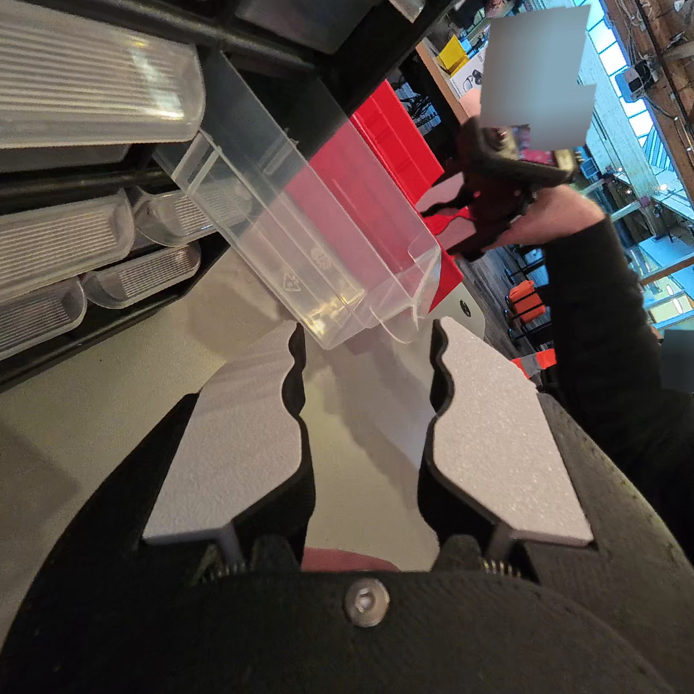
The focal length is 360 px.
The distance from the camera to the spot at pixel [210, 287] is 25.6 centimetres.
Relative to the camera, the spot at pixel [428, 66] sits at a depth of 137.4 centimetres.
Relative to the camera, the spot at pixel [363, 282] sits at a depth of 11.0 centimetres.
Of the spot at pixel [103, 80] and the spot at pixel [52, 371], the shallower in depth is the spot at pixel [103, 80].
